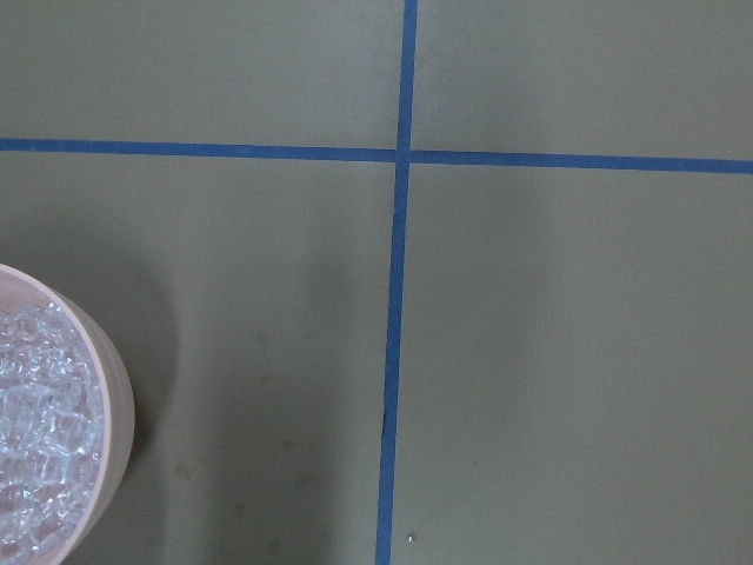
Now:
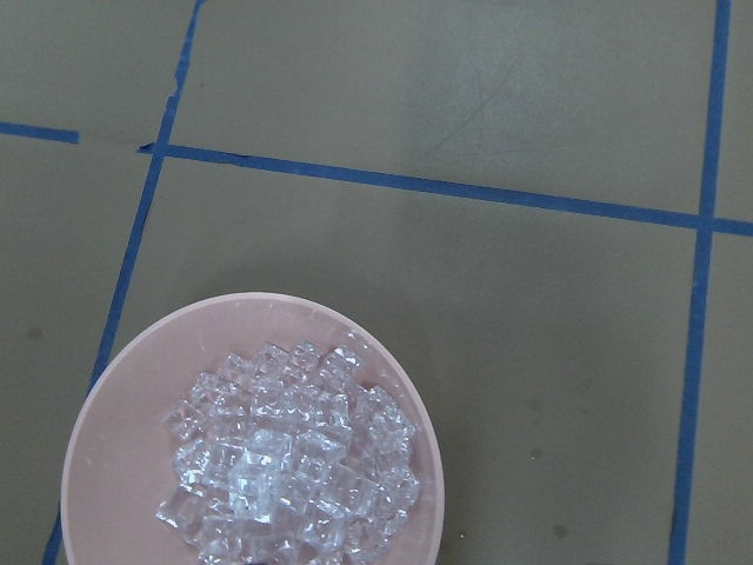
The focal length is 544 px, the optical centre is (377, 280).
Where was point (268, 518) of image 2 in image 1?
out of view
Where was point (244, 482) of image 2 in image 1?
out of view
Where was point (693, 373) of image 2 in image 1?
[397, 291]
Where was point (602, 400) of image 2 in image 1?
[320, 325]
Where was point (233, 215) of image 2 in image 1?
out of view
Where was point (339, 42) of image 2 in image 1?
[65, 21]
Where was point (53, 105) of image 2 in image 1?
out of view
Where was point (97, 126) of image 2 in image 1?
out of view
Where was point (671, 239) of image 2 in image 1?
[373, 174]
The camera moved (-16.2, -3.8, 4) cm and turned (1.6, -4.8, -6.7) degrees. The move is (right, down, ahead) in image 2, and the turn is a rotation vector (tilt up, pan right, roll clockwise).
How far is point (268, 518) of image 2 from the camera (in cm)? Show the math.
Match in image 1: out of view, so can't triangulate
Estimated depth ≈ 32.1 cm
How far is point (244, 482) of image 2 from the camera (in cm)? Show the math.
Match in image 1: out of view, so can't triangulate
Estimated depth ≈ 32.1 cm
